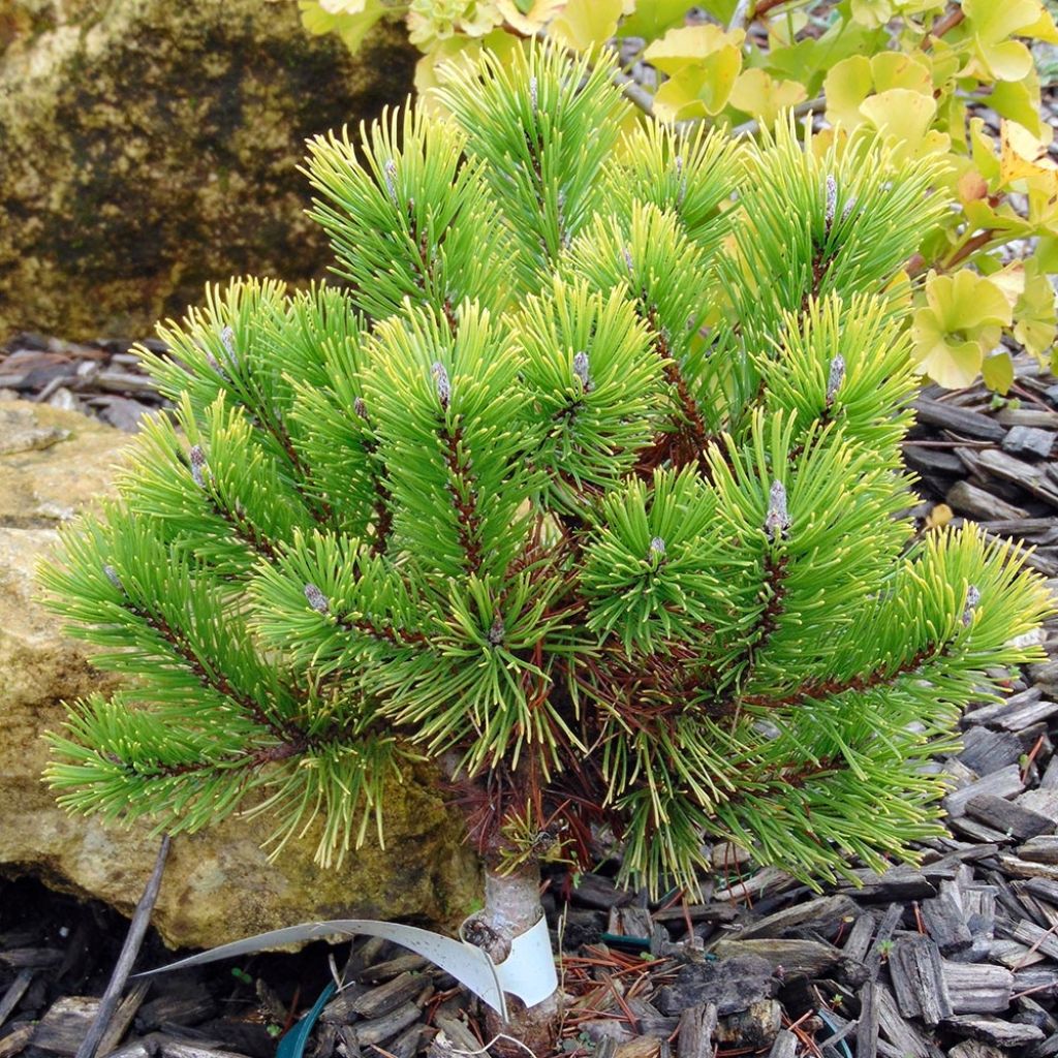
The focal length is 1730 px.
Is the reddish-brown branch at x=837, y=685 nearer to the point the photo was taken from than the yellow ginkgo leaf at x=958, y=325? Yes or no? yes
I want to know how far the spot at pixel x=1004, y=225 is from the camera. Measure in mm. 908 millimetres
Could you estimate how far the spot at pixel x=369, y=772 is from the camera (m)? 0.726 metres
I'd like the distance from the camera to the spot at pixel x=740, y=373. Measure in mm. 675 millimetres
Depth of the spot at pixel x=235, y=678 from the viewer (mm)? 680 millimetres
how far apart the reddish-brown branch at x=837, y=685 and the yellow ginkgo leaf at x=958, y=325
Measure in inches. 10.9 inches
